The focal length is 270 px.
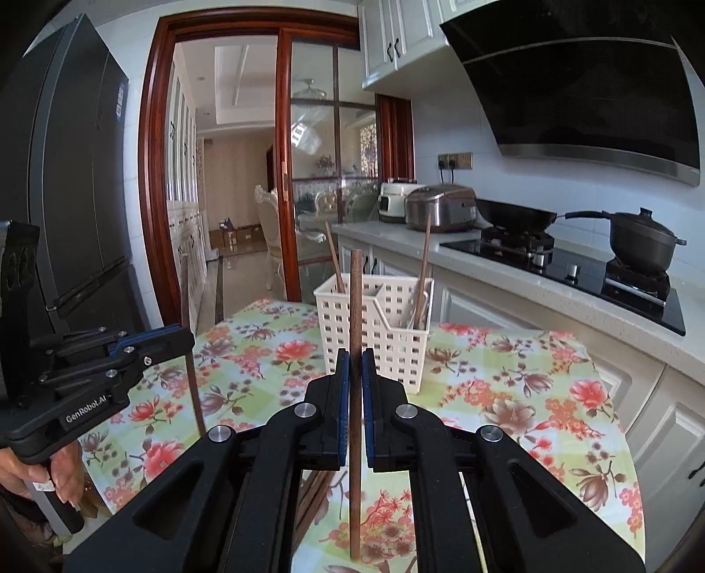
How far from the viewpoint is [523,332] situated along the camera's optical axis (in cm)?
49.0

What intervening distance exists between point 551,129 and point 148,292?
6.355ft

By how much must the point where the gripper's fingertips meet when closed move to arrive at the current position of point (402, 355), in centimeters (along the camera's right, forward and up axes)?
(6.1, 21.2, -4.5)

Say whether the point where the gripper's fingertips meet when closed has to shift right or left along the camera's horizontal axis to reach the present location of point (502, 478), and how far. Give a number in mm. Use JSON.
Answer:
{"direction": "right", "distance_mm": 36}

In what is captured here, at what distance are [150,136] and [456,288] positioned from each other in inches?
60.95

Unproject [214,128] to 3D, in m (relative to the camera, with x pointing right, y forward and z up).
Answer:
(-2.491, 3.764, 2.906)

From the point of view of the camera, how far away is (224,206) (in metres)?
5.149

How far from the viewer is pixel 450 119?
1221mm

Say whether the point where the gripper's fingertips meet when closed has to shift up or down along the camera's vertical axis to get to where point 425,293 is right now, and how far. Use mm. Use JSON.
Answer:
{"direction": "up", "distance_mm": 33}

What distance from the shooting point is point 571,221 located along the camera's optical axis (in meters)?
0.809

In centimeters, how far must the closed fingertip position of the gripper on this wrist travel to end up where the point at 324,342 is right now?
24.9

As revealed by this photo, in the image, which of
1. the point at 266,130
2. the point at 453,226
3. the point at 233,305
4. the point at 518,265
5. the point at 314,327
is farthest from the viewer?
the point at 266,130

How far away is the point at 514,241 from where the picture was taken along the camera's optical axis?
75.9cm

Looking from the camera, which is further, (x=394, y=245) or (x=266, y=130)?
(x=266, y=130)

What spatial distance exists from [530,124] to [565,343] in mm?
814

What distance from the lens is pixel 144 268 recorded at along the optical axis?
1088 mm

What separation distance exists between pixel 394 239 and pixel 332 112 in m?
1.026

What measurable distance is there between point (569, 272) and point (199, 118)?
15.474 feet

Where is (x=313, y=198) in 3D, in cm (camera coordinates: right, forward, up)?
(-24.2, 152.9, 55.0)

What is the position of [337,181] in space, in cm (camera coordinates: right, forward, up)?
(-10.3, 156.8, 66.9)

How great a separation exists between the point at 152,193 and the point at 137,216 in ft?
0.473

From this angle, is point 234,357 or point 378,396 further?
point 234,357

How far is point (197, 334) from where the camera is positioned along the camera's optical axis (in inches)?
76.79

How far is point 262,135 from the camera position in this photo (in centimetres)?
494.7

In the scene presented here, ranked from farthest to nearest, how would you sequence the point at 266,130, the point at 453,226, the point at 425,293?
the point at 266,130
the point at 453,226
the point at 425,293

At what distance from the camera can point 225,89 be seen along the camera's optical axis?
2725 mm

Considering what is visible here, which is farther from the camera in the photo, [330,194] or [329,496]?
[330,194]
